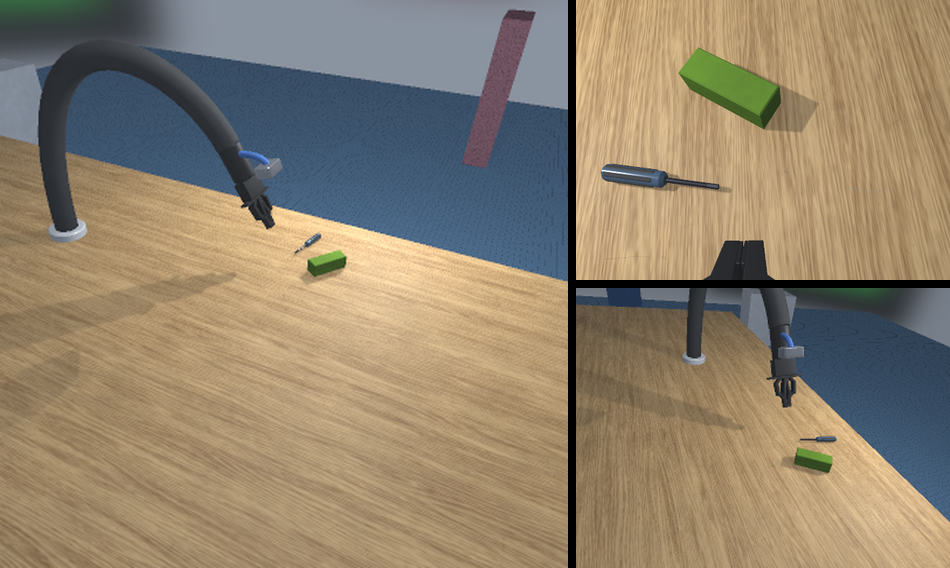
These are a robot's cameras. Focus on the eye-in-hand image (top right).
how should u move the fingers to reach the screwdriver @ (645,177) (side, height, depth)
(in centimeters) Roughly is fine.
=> left: 9 / up: 1 / forward: 10
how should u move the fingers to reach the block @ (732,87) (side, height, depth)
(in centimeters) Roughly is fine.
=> left: 2 / up: 8 / forward: 11
